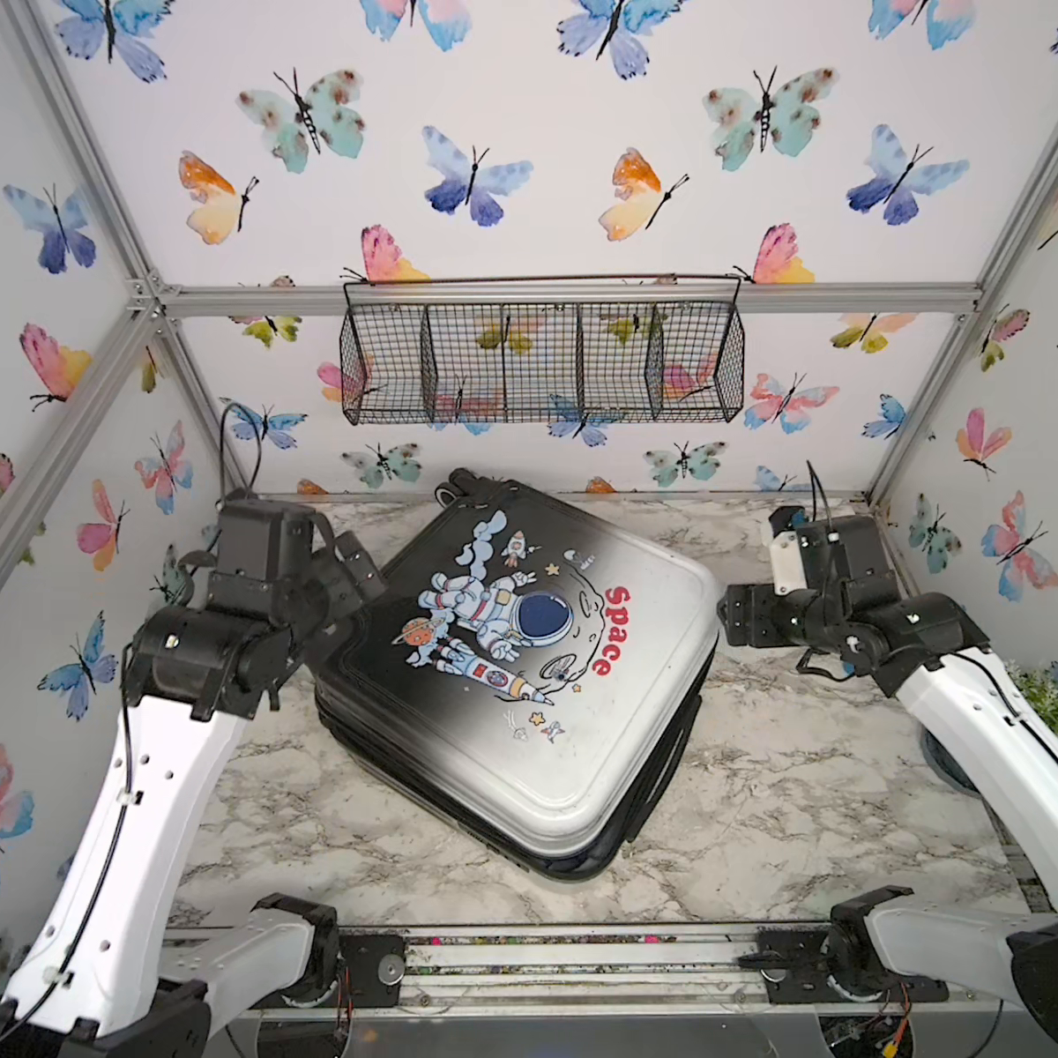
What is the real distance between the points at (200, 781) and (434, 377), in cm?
74.8
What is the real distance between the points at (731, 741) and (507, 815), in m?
0.396
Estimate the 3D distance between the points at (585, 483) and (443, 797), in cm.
69.0
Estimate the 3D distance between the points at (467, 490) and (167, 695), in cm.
60.3
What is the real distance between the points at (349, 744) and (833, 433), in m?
0.940
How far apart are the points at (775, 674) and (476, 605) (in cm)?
49.2
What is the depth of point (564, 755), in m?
0.688
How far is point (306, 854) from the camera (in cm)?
83.9
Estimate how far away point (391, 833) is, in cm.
85.3
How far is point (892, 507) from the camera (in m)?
1.240
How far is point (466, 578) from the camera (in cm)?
83.3
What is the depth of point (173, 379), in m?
1.030
